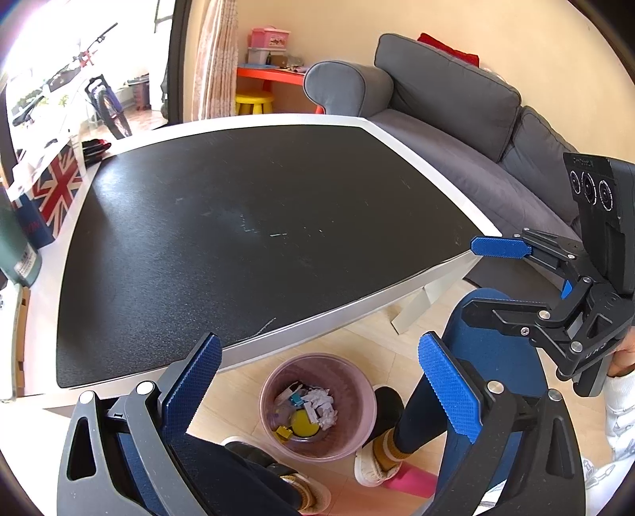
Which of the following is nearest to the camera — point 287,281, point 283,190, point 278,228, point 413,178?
point 287,281

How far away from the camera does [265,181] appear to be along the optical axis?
0.328m

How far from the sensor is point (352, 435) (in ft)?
1.310

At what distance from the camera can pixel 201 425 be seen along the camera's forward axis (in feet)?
1.519

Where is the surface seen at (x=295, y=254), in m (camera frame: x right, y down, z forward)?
(-0.027, -0.016, 0.255)

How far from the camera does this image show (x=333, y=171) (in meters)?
0.385

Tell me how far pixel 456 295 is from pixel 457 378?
3.238 ft

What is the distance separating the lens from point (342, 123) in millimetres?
576

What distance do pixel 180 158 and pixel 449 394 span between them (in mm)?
458

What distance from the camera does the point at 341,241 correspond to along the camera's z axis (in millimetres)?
281

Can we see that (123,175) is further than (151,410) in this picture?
Yes

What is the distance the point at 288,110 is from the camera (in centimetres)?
154.5

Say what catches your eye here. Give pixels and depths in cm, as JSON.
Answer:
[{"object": "pink bin", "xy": [318, 401], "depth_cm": 53.7}, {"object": "black table", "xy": [258, 222], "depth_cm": 27.3}]

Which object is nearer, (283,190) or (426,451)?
(283,190)

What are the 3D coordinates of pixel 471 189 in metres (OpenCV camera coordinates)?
(0.492, -0.260, 0.654)

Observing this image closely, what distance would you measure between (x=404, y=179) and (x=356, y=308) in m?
0.309

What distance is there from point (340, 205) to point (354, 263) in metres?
0.102

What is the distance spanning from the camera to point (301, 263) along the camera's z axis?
0.249 m
